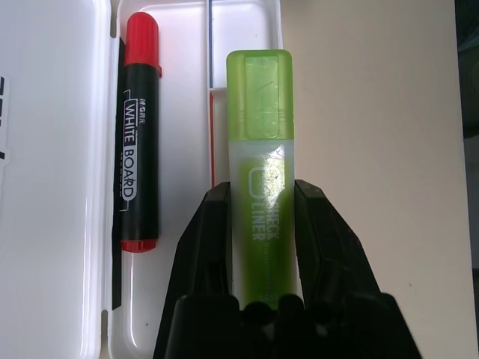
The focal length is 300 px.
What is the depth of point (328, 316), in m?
0.064
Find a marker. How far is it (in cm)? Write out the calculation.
Location: (137, 132)
Endpoints: (117, 132), (158, 132)
Span in pixels = 158 − 117 = 41 px
True span ≈ 2.0 cm
Distance = focal length × true span / span in pixels = 300 × 2.0 / 41 = 14.6 cm
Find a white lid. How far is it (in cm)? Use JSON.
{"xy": [55, 41], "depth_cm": 12.2}
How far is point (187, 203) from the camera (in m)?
0.151
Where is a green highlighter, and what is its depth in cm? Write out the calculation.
Location: (258, 74)
Endpoints: (231, 180), (293, 178)
Span in pixels = √((293 − 231)² + (180 − 178)²) = 62 px
True span ≈ 2.3 cm
Distance = focal length × true span / span in pixels = 300 × 2.3 / 62 = 11.1 cm
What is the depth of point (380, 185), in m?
0.155
